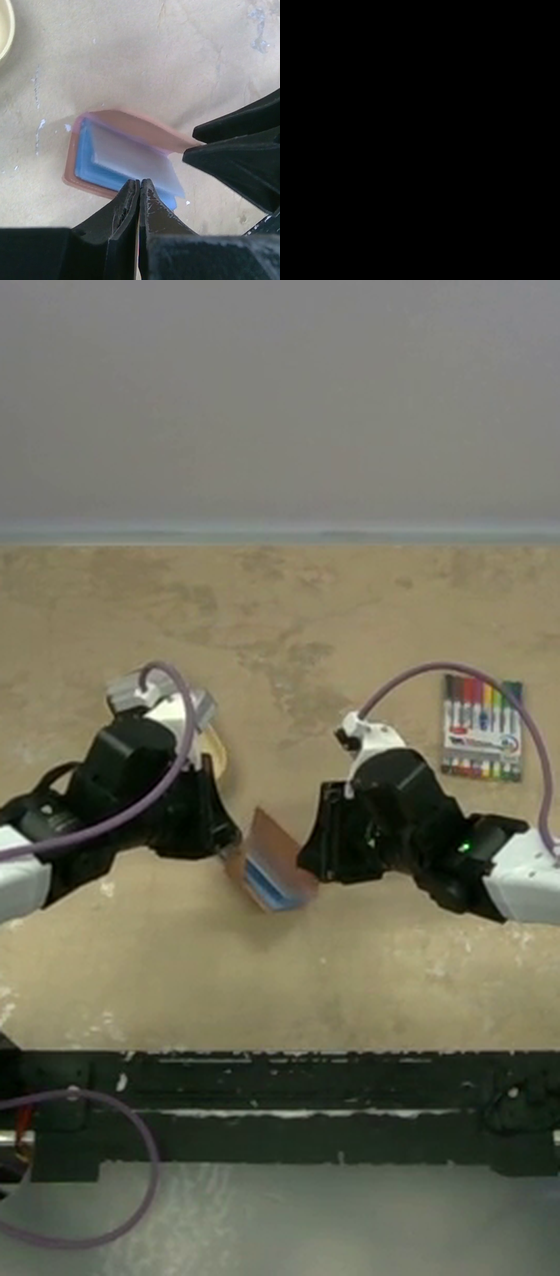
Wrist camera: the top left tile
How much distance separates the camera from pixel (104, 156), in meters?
0.186 m.
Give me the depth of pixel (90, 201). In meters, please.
0.242 m.
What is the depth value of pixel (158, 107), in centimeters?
26.5 cm.
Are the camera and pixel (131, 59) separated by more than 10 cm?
Yep.
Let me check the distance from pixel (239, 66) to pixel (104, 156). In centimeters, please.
22.5 cm.
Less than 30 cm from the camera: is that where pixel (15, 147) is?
Yep.
